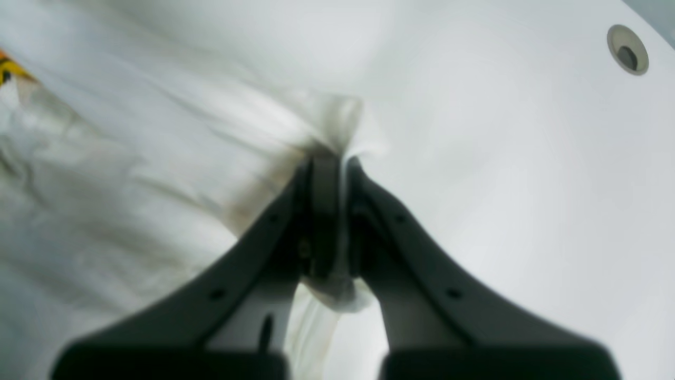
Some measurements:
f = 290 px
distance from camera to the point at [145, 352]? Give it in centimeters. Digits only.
3.8
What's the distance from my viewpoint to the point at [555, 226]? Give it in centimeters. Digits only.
27.4
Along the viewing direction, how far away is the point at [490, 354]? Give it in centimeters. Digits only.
3.7
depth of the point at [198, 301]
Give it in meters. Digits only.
0.055
